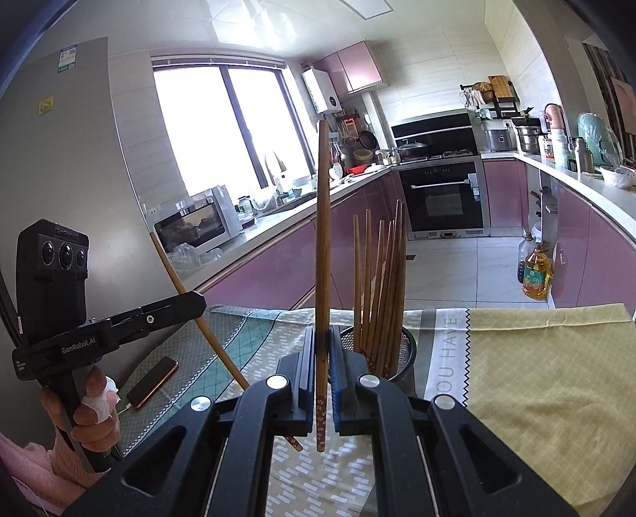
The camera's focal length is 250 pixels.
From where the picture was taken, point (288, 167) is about 2.06 m away.
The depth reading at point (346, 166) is 2.33 m.
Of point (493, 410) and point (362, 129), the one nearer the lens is point (493, 410).
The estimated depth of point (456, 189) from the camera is 1.83 m.
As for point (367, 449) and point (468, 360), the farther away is point (468, 360).
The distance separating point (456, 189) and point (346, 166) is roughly 1.13 m.
